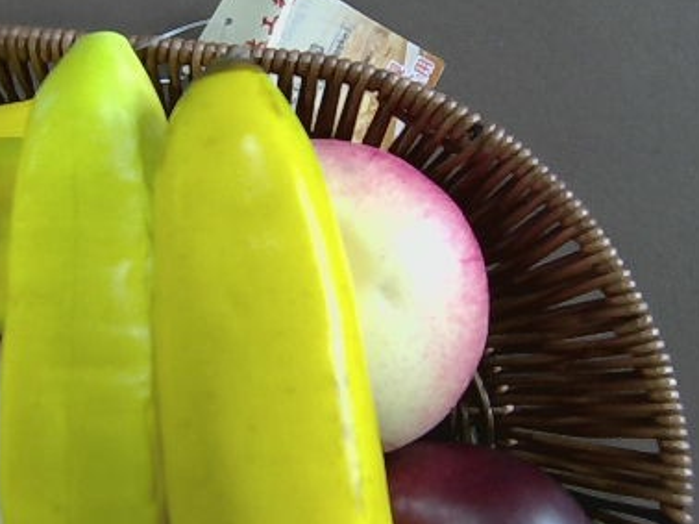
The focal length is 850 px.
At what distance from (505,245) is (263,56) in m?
0.084

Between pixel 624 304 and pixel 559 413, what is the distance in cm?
3.9

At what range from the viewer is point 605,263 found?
8.86 inches

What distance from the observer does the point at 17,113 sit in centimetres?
22.4

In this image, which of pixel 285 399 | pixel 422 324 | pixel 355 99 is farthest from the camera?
pixel 355 99

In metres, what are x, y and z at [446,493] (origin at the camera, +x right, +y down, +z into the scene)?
(0.023, 0.055, 0.209)

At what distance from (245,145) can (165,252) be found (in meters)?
0.025

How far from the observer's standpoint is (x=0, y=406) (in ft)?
0.546

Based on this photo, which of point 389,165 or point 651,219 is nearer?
point 389,165

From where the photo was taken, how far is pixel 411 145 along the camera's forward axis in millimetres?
238

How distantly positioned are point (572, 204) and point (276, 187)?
0.098 metres

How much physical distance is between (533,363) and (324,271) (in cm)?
11.1

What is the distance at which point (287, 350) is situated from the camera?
150 mm

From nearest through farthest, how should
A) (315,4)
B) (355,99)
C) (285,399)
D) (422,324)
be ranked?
(285,399)
(422,324)
(355,99)
(315,4)

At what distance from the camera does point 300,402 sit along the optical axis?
5.89 inches

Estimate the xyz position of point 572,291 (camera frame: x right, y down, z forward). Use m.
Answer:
(0.058, 0.008, 0.232)

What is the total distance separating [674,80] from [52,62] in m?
0.185

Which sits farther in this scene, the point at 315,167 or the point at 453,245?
the point at 453,245

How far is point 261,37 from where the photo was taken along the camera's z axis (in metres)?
0.261

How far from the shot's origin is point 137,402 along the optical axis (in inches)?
6.28

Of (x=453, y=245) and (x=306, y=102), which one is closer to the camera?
(x=453, y=245)

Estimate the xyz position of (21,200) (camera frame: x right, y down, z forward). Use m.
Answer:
(-0.068, -0.013, 0.172)

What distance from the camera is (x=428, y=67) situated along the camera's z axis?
0.889 feet
